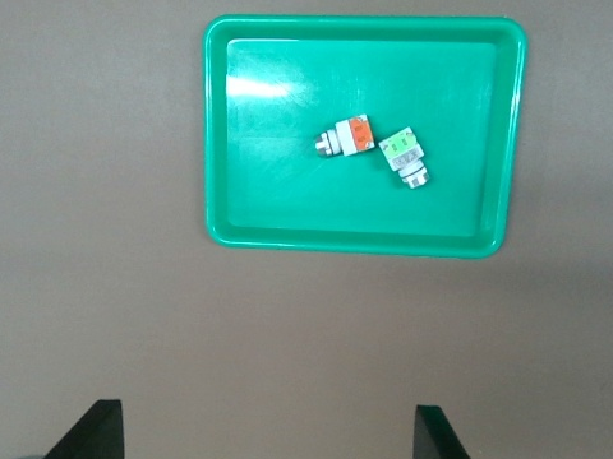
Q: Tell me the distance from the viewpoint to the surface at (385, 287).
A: Maybe 0.598 m.
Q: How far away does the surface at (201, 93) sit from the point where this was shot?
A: It's 0.568 m away.
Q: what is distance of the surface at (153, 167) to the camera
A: It's about 0.589 m away.
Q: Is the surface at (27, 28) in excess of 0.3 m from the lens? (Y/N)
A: Y
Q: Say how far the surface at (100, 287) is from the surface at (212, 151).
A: Looks like 0.234 m.
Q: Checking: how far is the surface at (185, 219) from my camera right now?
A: The depth is 0.599 m.
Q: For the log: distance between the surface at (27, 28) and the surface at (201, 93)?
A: My estimate is 0.213 m.
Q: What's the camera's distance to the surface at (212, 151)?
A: Roughly 0.565 m.
